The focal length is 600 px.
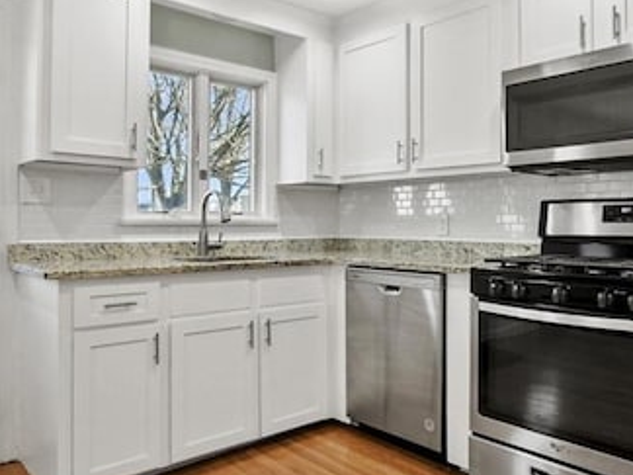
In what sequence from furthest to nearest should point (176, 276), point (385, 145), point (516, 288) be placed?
point (385, 145) → point (176, 276) → point (516, 288)

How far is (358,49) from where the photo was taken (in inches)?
141

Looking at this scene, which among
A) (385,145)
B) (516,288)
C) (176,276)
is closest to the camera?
(516,288)

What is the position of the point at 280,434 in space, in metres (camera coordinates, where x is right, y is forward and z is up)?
(-0.19, 3.21, -1.04)

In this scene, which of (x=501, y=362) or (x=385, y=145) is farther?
(x=385, y=145)

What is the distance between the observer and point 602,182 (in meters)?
2.70

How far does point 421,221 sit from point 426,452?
133 centimetres

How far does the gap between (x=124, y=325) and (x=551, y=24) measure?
2263 millimetres

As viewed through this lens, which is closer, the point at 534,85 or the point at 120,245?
the point at 534,85

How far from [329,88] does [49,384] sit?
2.29 meters

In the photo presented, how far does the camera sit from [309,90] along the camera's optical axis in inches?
143

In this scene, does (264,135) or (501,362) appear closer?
(501,362)

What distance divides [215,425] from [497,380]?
1.31m

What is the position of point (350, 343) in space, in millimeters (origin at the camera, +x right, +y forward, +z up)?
(192, 3259, -571)

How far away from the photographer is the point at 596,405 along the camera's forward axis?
209 centimetres

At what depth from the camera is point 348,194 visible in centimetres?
408

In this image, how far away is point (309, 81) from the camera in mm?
3640

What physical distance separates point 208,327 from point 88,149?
992mm

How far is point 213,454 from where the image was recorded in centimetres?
290

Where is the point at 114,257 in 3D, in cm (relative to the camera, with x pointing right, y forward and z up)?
(-105, 316, -10)

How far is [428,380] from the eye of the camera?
2808mm

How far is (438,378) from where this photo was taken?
9.07 feet

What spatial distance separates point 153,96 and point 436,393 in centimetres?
223
